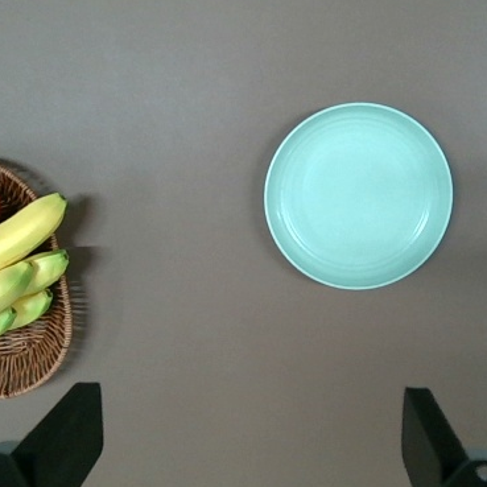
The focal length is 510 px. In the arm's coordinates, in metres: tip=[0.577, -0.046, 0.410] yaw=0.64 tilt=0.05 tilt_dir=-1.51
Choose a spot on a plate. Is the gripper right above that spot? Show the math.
Plate: pixel (357, 195)
Spot straight below the gripper: (286, 233)
Gap right in the image ≈ 0.079 m
Gap up in the image ≈ 0.039 m
Image right, in the arm's axes = (cos(yaw), sin(yaw)) = (cos(0.64), sin(0.64)) = (0.802, 0.597)
Image up, in the arm's axes = (-sin(yaw), cos(yaw)) = (-0.597, 0.802)
Move = gap right × image right + gap up × image up = 0.079 × (0.802, 0.597) + 0.039 × (-0.597, 0.802) = (0.040, 0.078) m
Goal = tip + move = (0.577, -0.046) + (0.040, 0.078) = (0.617, 0.032) m
Distance to move = √(0.040² + 0.078²) = 0.088 m
Lined up (within 0.02 m)? 0.088 ≥ 0.02, so no
